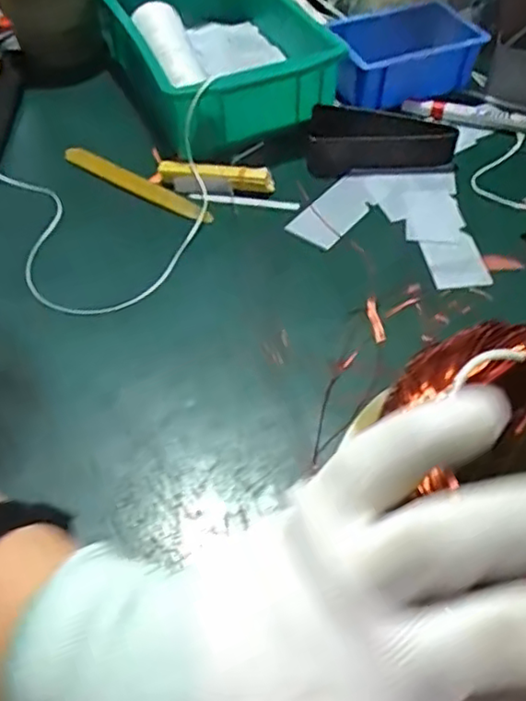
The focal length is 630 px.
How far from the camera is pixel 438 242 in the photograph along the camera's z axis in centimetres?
52.7

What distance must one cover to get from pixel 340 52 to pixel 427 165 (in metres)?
0.125

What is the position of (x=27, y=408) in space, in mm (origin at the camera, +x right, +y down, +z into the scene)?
(-158, 39, 422)

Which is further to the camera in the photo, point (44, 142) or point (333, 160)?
point (44, 142)

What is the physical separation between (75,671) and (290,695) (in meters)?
0.073

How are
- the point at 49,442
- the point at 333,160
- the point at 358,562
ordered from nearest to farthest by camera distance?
the point at 358,562
the point at 49,442
the point at 333,160

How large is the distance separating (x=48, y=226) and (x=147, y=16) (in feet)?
0.792

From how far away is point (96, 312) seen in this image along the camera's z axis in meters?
0.473

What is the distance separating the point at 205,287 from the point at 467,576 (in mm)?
377

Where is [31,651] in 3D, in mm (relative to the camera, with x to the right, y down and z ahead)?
(-72, 94, 193)

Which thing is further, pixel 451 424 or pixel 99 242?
pixel 99 242

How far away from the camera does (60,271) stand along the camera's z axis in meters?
0.503

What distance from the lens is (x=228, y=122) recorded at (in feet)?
1.891

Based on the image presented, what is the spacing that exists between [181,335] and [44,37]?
0.432m

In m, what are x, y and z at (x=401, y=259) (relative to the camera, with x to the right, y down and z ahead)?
(0.112, -0.073, 0.517)

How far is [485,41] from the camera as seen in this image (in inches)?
24.57

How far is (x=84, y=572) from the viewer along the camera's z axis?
21.0 cm

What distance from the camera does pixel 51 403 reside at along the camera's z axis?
42.3 cm

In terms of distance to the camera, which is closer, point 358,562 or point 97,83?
point 358,562

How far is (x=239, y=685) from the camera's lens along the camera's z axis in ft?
0.534

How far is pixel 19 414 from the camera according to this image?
420 mm

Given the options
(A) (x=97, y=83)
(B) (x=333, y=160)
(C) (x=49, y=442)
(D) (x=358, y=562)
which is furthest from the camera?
(A) (x=97, y=83)

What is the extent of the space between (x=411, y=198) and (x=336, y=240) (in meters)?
0.083
